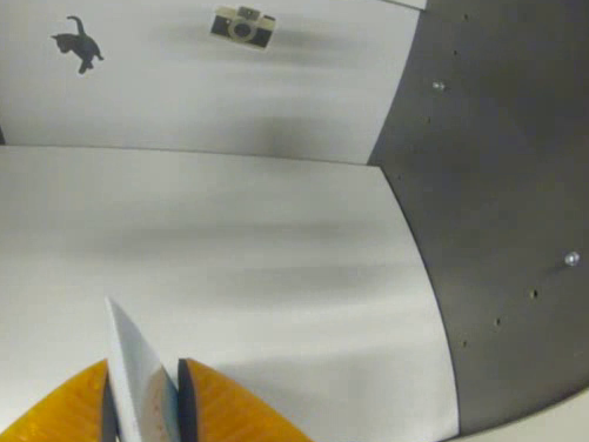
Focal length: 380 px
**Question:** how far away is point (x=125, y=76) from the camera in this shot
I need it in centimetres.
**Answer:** 25.0

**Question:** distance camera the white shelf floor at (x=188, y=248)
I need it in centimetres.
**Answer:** 23.4

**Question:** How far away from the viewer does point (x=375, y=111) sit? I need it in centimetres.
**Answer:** 31.1

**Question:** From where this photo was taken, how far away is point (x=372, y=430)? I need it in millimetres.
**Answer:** 186

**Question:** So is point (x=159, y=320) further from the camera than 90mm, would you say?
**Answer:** Yes.

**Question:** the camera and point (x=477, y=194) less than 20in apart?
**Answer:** Yes.

